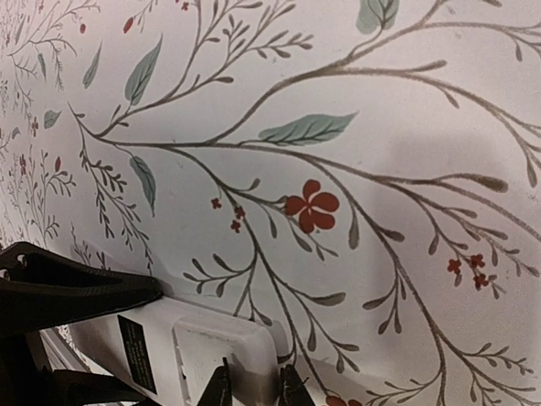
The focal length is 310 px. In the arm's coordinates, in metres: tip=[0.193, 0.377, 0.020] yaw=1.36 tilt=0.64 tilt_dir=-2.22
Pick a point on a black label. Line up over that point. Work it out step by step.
Black label: pixel (132, 331)
Where the gripper would land: (273, 358)
Error right in the image ≈ -0.055 m
Error up in the image ≈ 0.003 m
Image right, in the arm's axes = (cos(yaw), sin(yaw)) = (cos(1.36), sin(1.36)) = (0.209, 0.978)
Image up, in the arm's axes = (-sin(yaw), cos(yaw)) = (-0.978, 0.209)
Move = error right × image right + error up × image up = -0.055 × (0.209, 0.978) + 0.003 × (-0.978, 0.209) = (-0.014, -0.053) m
Goal = tip + move = (0.193, 0.377) + (-0.014, -0.053) = (0.179, 0.324) m
Length of the move = √((-0.014)² + (-0.053)²) = 0.055 m
Lined up before moving (within 0.02 m)? 0.055 ≥ 0.02, so no
